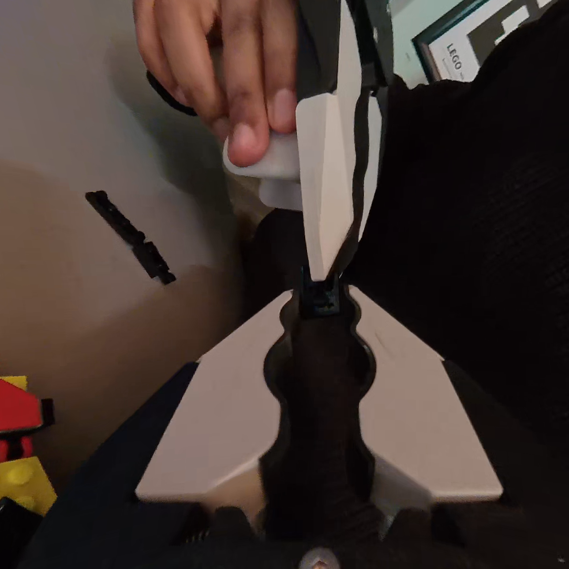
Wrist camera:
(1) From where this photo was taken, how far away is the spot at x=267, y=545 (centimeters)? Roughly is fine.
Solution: 5cm
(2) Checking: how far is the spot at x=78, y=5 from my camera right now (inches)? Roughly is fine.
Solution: 10in
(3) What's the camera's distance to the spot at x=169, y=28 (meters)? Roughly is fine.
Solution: 0.18m
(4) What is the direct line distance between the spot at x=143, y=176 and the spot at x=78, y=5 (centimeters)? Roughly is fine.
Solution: 12cm
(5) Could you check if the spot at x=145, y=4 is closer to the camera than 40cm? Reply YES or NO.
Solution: YES
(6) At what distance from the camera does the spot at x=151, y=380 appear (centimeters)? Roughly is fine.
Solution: 16cm
